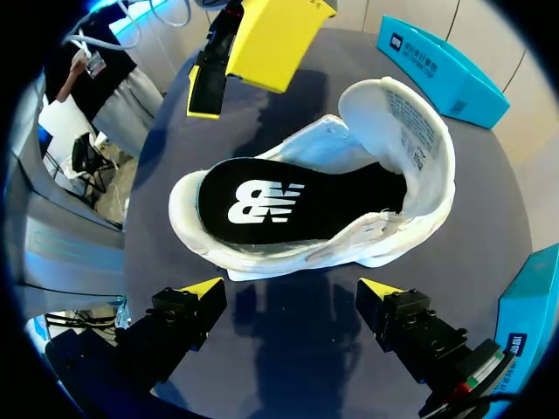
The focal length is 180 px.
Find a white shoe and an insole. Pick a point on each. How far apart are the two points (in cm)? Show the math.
White shoe: at (389, 127), depth ≈ 7.5 cm
Insole: at (255, 201), depth ≈ 12.0 cm
Gap across the image ≈ 8.1 cm
Depth gap = 12.0 - 7.5 = 4.5 cm
Distance = √(gap across the image² + depth gap²) = √(8.1² + 4.5²) = 9.3 cm
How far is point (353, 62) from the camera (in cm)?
31.9
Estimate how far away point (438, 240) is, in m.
0.189
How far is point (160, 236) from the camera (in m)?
0.208
